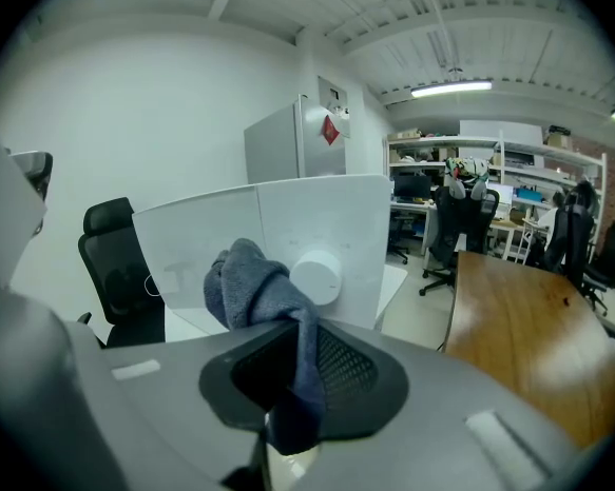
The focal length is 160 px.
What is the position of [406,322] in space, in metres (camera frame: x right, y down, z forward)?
(0.799, 0.636, 1.093)

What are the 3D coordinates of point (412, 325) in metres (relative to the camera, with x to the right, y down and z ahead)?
(0.842, 0.647, 1.061)

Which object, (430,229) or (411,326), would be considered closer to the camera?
(411,326)

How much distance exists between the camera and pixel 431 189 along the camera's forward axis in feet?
6.907

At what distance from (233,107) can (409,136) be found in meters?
2.704

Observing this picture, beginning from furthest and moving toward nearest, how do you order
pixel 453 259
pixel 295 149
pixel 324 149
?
pixel 453 259 > pixel 324 149 > pixel 295 149

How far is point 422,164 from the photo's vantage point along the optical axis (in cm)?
218.3

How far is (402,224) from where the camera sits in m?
1.814

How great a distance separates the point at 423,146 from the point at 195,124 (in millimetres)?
3514

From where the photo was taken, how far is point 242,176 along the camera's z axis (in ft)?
3.760

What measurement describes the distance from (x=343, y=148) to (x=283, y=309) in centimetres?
122.9

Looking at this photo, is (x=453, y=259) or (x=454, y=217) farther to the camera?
(x=453, y=259)

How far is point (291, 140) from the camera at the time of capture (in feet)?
2.472

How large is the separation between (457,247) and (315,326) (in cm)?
151.1

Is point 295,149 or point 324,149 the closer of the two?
point 295,149

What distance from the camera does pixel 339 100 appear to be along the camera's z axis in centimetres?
130.4

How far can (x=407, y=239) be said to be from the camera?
2.714 metres

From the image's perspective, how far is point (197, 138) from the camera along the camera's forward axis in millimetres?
853

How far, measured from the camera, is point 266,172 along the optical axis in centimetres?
94.7

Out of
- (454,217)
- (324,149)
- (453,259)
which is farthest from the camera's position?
(453,259)

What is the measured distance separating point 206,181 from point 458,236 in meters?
1.973

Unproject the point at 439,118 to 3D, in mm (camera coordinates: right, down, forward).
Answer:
(2531, -2444, 1983)

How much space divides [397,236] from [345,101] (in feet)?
5.725
